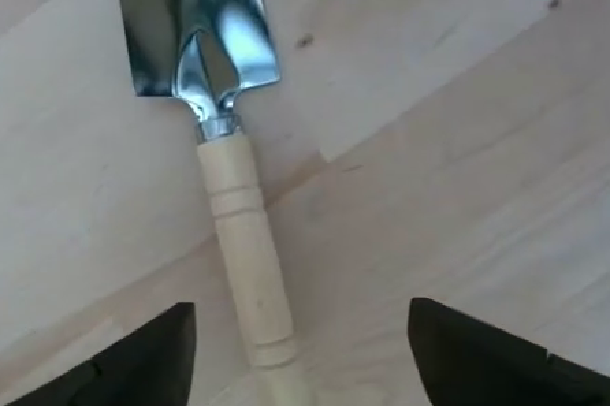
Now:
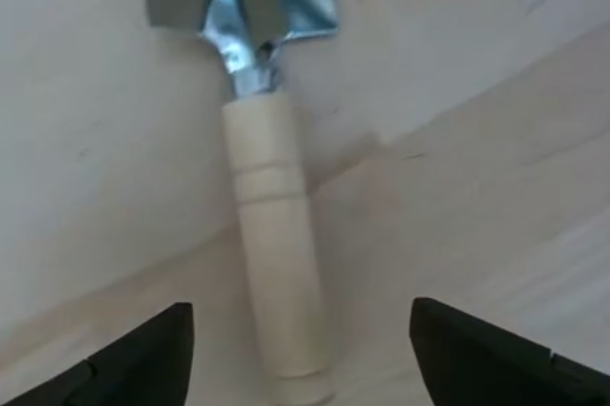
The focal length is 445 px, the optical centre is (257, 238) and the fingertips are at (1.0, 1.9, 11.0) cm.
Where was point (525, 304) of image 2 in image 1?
[462, 277]
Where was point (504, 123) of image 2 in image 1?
[424, 135]
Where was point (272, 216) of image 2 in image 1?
[240, 227]
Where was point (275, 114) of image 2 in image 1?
[234, 150]
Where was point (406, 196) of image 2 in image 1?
[352, 199]
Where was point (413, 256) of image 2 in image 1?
[364, 246]
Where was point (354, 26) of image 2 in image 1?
[295, 71]
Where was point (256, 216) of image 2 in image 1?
[228, 227]
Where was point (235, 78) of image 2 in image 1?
[203, 127]
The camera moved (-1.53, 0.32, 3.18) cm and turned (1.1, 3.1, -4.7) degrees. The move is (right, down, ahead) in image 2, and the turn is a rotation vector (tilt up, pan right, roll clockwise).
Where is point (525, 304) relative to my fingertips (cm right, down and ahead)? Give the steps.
Same point in image 1: (462, 277)
Lens distortion: small
Corrected for the turn = (462, 277) rotated by (-1.1, -3.1, 4.7) degrees = (430, 300)
Shift in x = 430 - 525 = -95 px
Pixels from centre = 430 - 257 = 173 px
Depth = (focal length * move right - pixels from centre * move ahead) / shift = (445 * (-1.53) - 173 * 3.18) / (-95) = (-680.85 - 550.14) / (-95) = -1230.99 / (-95) = 13.0 cm
Right of the camera = (x - centre x) * depth / focal length = (525 - 257) * 13.0 / 445 = 7.8 cm
Down from the camera = (y - centre y) * depth / focal length = (304 - 238) * 13.0 / 445 = 1.9 cm
From the fingertips = (right, down, depth) - fingertips = (7.8, 1.9, 13.0) - (1.0, 1.9, 11.0) = (6.8, 0.0, 2.0) cm
If I closed now, would that point be between the fingertips? no
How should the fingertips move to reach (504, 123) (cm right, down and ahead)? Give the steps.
Same point in image 1: (424, 135)
Lens distortion: small
Corrected for the turn = (424, 135) rotated by (-1.1, -3.1, 4.7) degrees = (404, 159)
Shift in x = 404 - 504 = -100 px
Pixels from centre = 404 - 257 = 147 px
Depth = (focal length * move right - pixels from centre * move ahead) / shift = (445 * (-1.53) - 147 * 3.18) / (-100) = (-680.85 - 467.46) / (-100) = -1148.31 / (-100) = 11.5 cm
Right of the camera = (x - centre x) * depth / focal length = (504 - 257) * 11.5 / 445 = 6.4 cm
Down from the camera = (y - centre y) * depth / focal length = (123 - 238) * 11.5 / 445 = -3.0 cm
From the fingertips = (right, down, depth) - fingertips = (6.4, -3.0, 11.5) - (1.0, 1.9, 11.0) = (5.4, -4.9, 0.5) cm
If I closed now, would that point be between the fingertips? no
